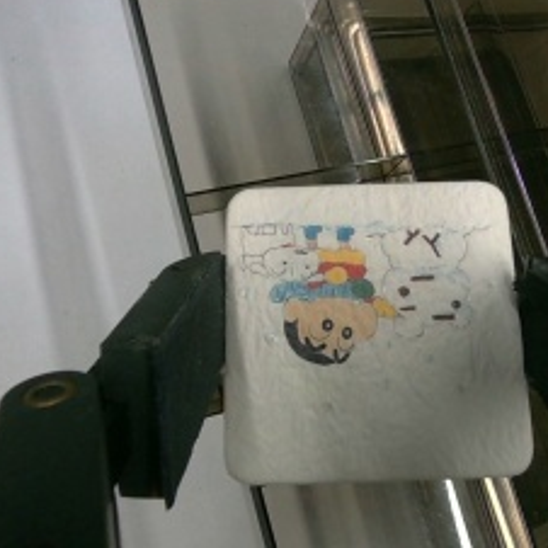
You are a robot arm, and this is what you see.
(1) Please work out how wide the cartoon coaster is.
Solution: ~5.1 cm.
